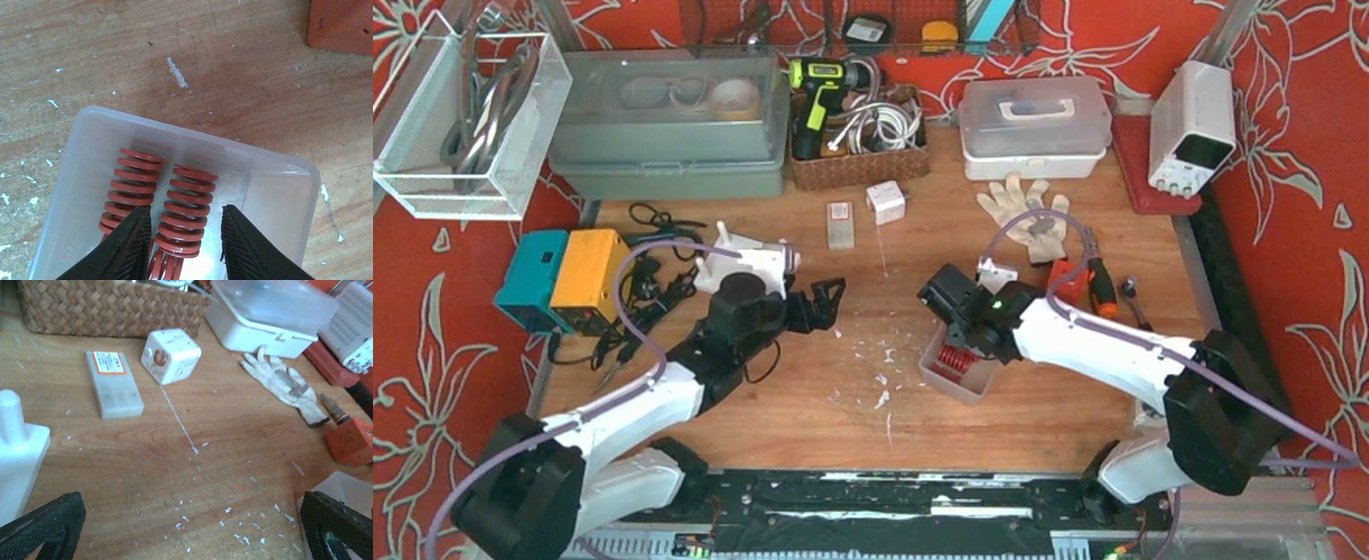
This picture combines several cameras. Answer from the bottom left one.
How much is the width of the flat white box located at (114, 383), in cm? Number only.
4.9
